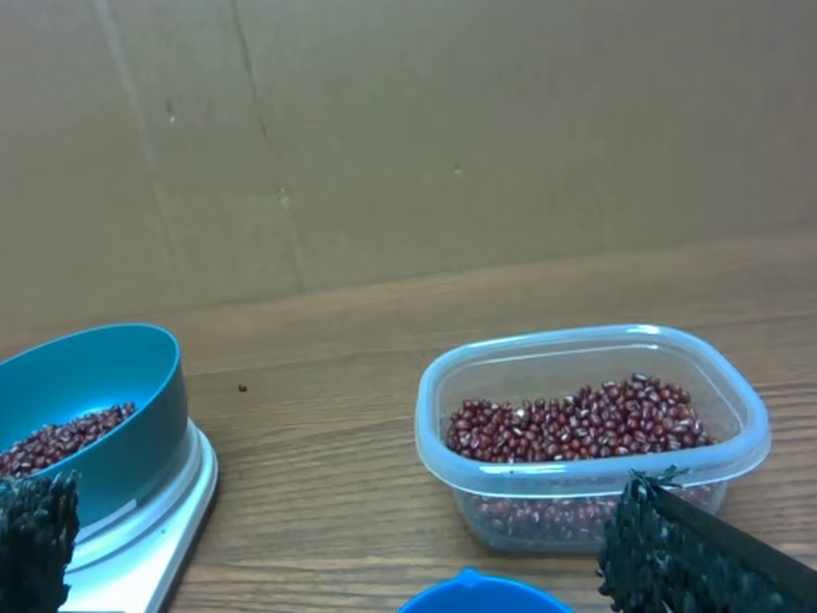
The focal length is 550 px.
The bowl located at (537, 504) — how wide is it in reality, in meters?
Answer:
Around 0.15m
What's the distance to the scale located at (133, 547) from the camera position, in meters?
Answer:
Around 0.31m
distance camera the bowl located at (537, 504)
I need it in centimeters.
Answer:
Around 25cm
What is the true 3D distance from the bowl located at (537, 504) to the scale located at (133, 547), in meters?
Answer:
Around 0.22m
